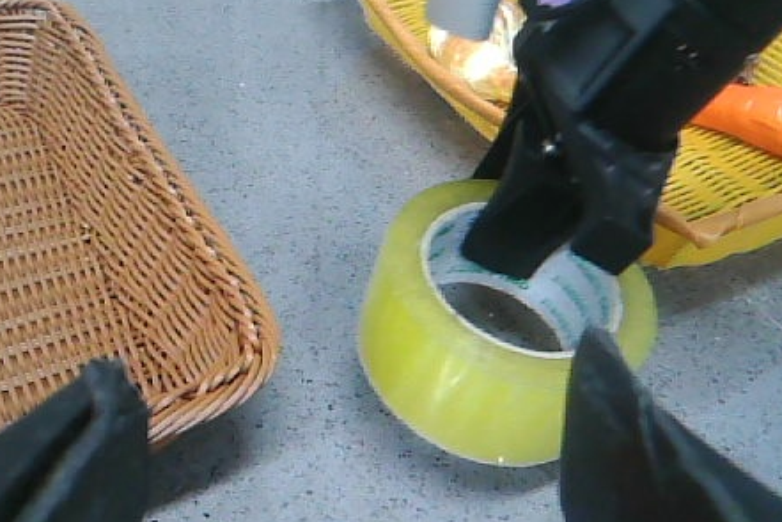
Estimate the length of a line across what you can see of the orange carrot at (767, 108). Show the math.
Actual span ~ 3.8 cm
Opposite edges: (753, 144), (775, 88)
Span in pixels = sqrt((775 - 753)**2 + (144 - 88)**2) = 60 px
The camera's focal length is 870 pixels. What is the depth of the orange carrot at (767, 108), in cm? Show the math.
Distance from the camera = focal length * actual span / span in pixels = 870 * 3.8 / 60 = 55.1 cm
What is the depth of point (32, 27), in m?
0.516
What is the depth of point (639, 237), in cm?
28.0
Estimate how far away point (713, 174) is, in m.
0.534
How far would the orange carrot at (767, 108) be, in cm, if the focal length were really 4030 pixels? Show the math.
Distance from the camera = focal length * actual span / span in pixels = 4030 * 3.8 / 60 = 255.2 cm
